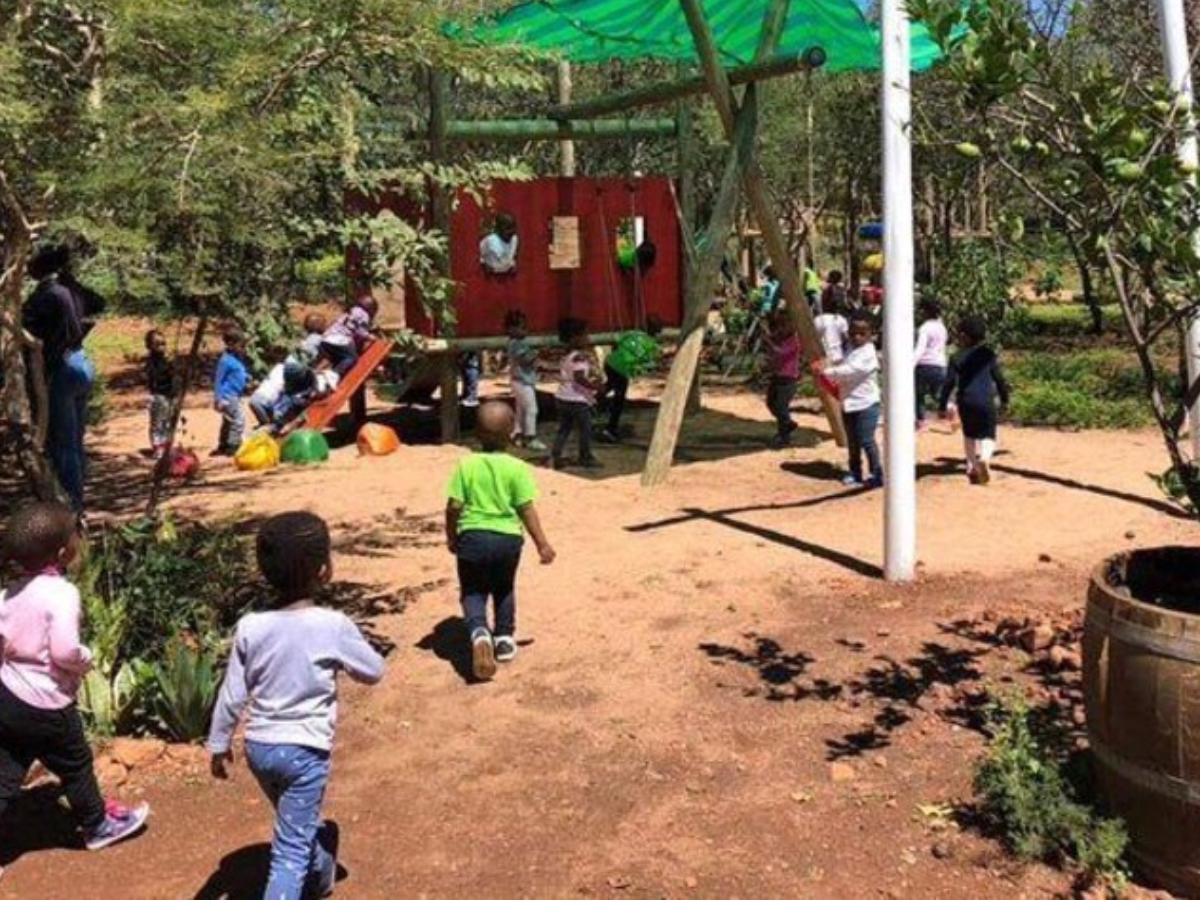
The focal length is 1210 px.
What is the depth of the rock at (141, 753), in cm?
447.3
